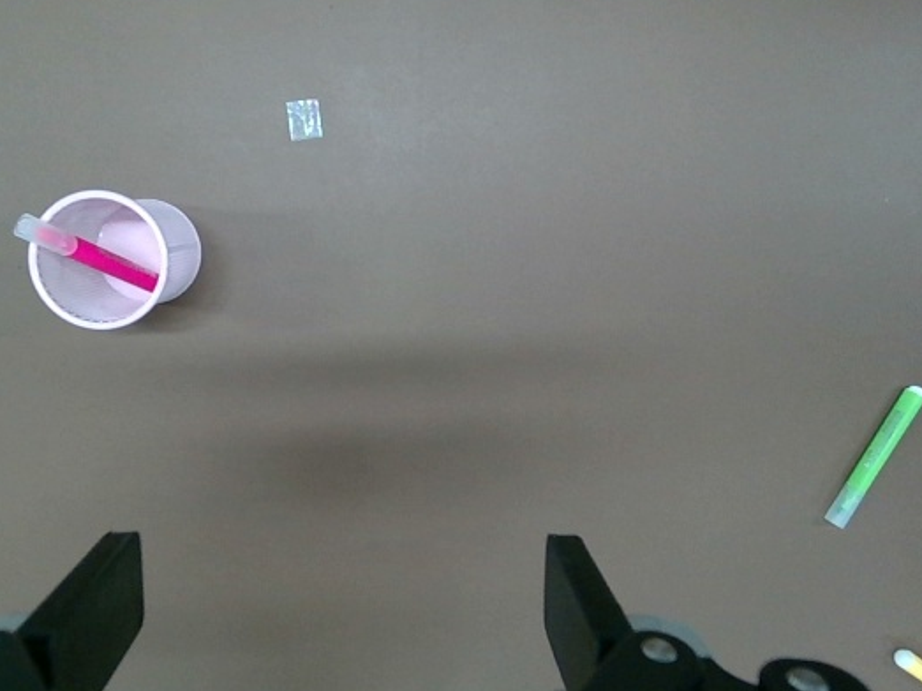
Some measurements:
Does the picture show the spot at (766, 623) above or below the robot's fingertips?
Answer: below
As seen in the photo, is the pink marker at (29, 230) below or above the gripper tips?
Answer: above
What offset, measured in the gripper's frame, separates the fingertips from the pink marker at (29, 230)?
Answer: 0.212 m to the left, then 0.077 m up, then 0.261 m forward
